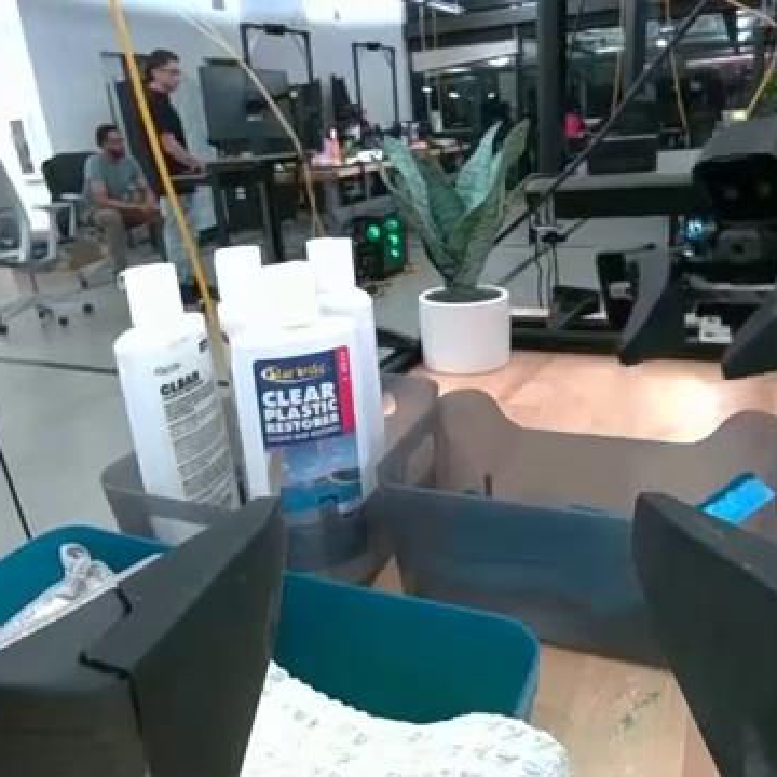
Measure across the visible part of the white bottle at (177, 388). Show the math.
Real size ≈ 4.8 cm
Edges: (126, 399), (214, 381)
Apparent size = √((214 - 126)² + (399 - 381)²) = 90 px
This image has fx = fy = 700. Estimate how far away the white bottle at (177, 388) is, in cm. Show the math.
Distance from the camera = focal length × real size / apparent size = 700 × 4.8 / 90 = 37.3 cm
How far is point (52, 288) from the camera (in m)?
5.123
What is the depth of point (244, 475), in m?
0.389
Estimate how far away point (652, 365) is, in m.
0.698
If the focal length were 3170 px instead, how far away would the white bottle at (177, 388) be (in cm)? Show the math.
Distance from the camera = focal length × real size / apparent size = 3170 × 4.8 / 90 = 169.1 cm
